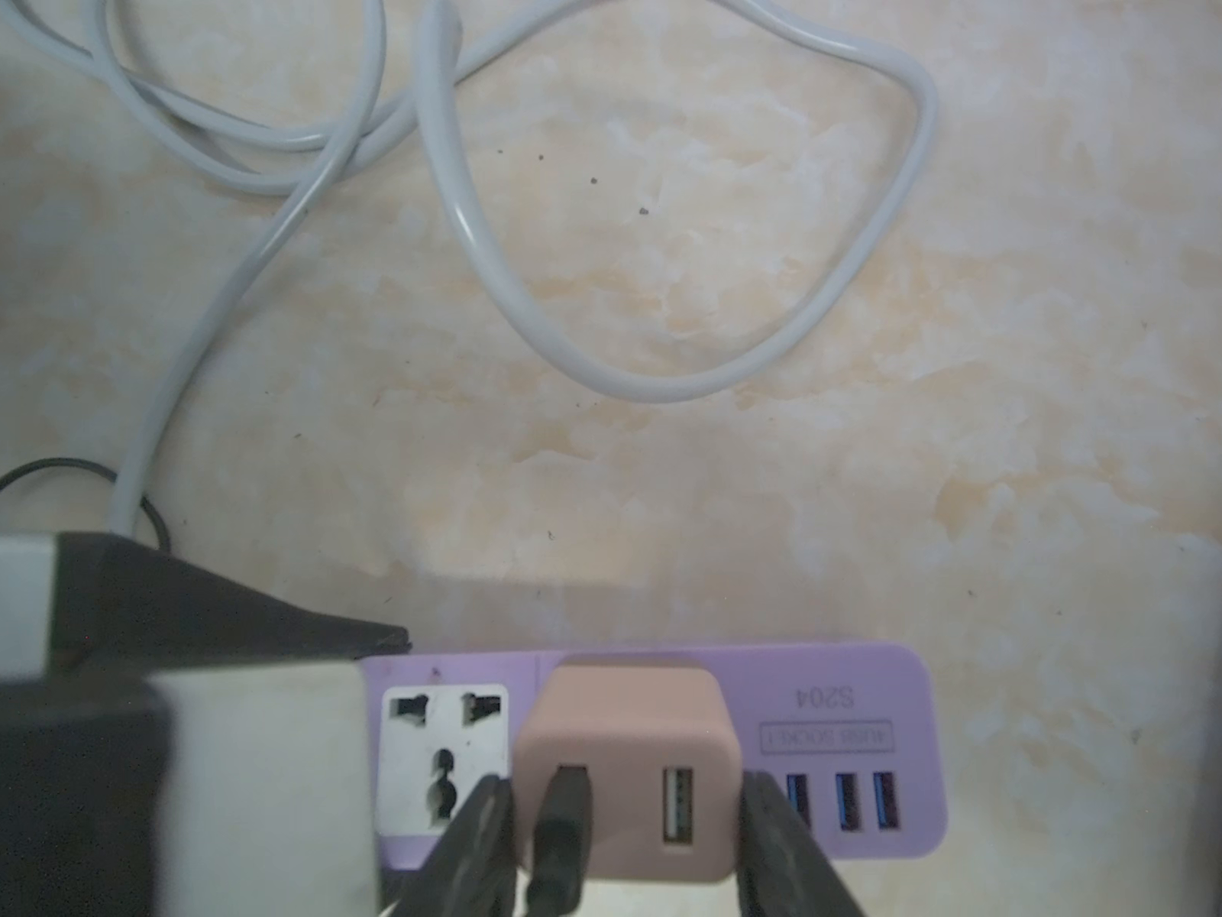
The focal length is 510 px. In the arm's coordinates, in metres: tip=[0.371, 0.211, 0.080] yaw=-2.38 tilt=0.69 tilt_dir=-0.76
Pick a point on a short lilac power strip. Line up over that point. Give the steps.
Short lilac power strip: at (832, 714)
Going straight down, the gripper lands at: (628, 773)
Gap right in the picture ≈ 0.047 m
Gap up in the picture ≈ 0.006 m
Picture right, in the arm's axes = (cos(yaw), sin(yaw)) = (cos(-2.38), sin(-2.38)) = (-0.724, -0.690)
Picture up, in the arm's axes = (-sin(yaw), cos(yaw)) = (0.690, -0.724)
Move = gap right * picture right + gap up * picture up = 0.047 * (-0.724, -0.690) + 0.006 * (0.690, -0.724) = (-0.030, -0.037) m
Target = tip + move = (0.371, 0.211) + (-0.030, -0.037) = (0.341, 0.174) m
Length of the move = sqrt((-0.030)^2 + (-0.037)^2) = 0.048 m
Lined up to begin with (within 0.02 m)? 0.048 >= 0.02, so no
